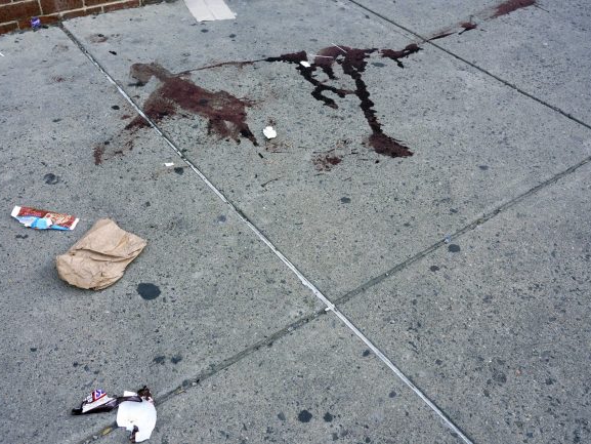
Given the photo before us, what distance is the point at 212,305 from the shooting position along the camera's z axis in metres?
2.71

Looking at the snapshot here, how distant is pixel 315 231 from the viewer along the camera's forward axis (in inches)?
123

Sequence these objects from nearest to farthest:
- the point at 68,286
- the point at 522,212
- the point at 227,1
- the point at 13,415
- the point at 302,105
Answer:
1. the point at 13,415
2. the point at 68,286
3. the point at 522,212
4. the point at 302,105
5. the point at 227,1

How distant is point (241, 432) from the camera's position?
224 cm

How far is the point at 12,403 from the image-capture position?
7.44ft

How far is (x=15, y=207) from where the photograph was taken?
10.1ft

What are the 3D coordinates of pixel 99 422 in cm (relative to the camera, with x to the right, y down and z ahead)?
(-71, 73, 223)

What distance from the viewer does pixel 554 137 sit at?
3.91m

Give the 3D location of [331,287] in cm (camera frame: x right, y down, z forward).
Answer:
(16, 30, 283)

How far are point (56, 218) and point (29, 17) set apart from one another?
7.30 feet

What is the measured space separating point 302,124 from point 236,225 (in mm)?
1012

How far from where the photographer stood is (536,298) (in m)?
2.86

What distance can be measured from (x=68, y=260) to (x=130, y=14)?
2.86 meters

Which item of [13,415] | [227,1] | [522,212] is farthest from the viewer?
[227,1]

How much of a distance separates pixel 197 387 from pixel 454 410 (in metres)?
0.99

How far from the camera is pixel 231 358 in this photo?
98.3 inches

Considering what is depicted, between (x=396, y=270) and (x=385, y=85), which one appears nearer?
(x=396, y=270)

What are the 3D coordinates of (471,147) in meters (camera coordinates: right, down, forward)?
(1.07, -0.46, 3.78)

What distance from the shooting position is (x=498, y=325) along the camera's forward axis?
2726 mm

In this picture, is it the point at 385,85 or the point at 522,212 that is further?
the point at 385,85

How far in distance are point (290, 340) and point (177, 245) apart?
30.6 inches

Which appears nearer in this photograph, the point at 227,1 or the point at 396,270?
the point at 396,270

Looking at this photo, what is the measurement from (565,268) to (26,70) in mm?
3526
